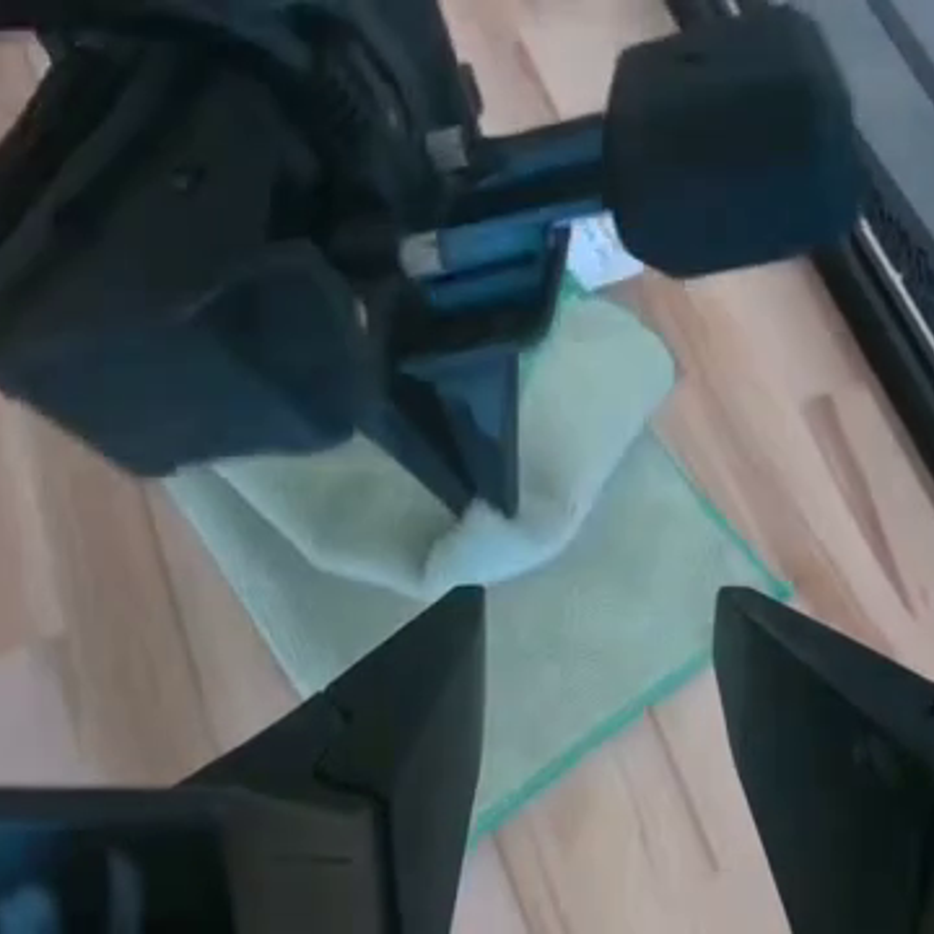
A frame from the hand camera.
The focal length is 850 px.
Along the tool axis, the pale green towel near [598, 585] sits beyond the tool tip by 0.197 meters.
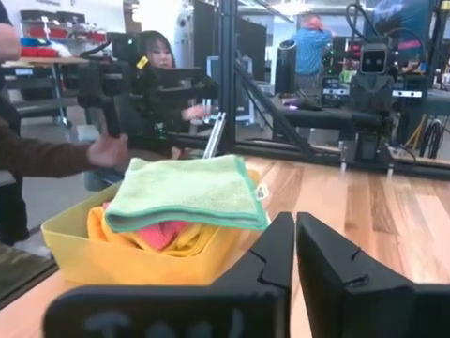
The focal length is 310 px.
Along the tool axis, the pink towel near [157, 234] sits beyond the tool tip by 0.187 meters.
